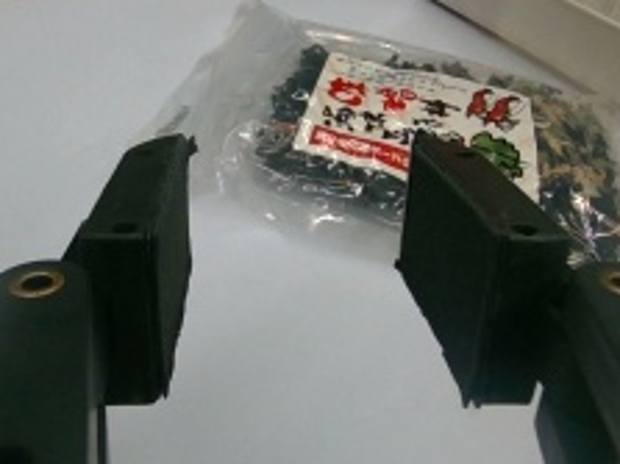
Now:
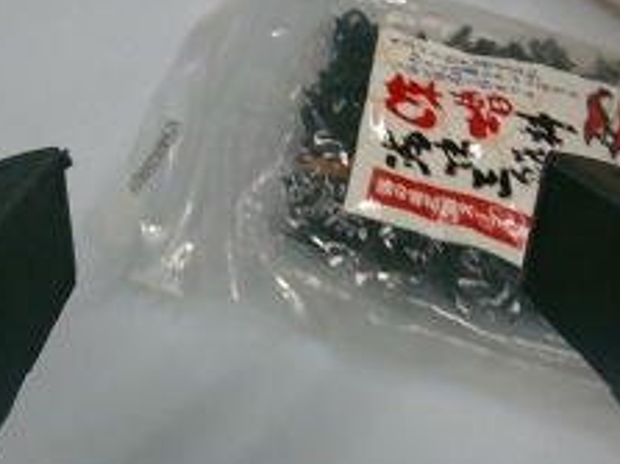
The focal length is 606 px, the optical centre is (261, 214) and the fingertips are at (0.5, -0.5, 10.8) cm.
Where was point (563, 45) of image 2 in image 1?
[465, 66]
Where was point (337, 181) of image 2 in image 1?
[290, 133]
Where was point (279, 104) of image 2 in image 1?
[256, 92]
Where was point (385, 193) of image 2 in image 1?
[321, 139]
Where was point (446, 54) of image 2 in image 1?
[376, 68]
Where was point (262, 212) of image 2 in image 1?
[240, 147]
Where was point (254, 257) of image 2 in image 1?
[233, 170]
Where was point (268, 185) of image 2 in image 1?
[245, 133]
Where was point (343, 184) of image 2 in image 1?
[293, 134]
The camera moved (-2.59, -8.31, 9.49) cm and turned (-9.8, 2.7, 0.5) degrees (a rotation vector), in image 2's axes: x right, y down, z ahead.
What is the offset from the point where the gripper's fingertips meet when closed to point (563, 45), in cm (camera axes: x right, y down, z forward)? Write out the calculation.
Same point in image 1: (465, 66)
Lens distortion: small
Without the rotation = (465, 66) rotated by (9.8, -2.7, -0.5) degrees = (443, -48)
Shift in x = 443 - 563 = -120 px
Pixels from centre = 443 - 261 = 182 px
Depth = (focal length * move right - pixels from centre * move ahead) / shift = (606 * (-2.59) - 182 * 9.49) / (-120) = (-1569.54 - 1727.18) / (-120) = -3296.72 / (-120) = 27.5 cm
Right of the camera = (x - centre x) * depth / focal length = (563 - 261) * 27.5 / 606 = 13.7 cm
Down from the camera = (y - centre y) * depth / focal length = (45 - 214) * 27.5 / 606 = -7.7 cm
From the fingertips = (right, down, depth) - fingertips = (13.7, -7.7, 27.5) - (0.5, -0.5, 10.8) = (13.2, -7.2, 16.7) cm
Between the fingers? no
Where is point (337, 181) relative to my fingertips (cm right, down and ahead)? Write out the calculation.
Same point in image 1: (290, 133)
Lens distortion: small
Without the rotation = (290, 133) rotated by (9.8, -2.7, -0.5) degrees = (261, 24)
Shift in y = 24 - 181 = -157 px
Pixels from centre = 24 - 214 = -190 px
Depth = (focal length * move down - pixels from centre * move ahead) / shift = (606 * (-8.31) - (-190) * 9.49) / (-157) = (-5035.86 - (-1803.1)) / (-157) = -3232.76 / (-157) = 20.6 cm
Right of the camera = (x - centre x) * depth / focal length = (337 - 261) * 20.6 / 606 = 2.6 cm
Down from the camera = (y - centre y) * depth / focal length = (181 - 214) * 20.6 / 606 = -1.1 cm
From the fingertips = (right, down, depth) - fingertips = (2.6, -1.1, 20.6) - (0.5, -0.5, 10.8) = (2.1, -0.6, 9.8) cm
Between the fingers? no
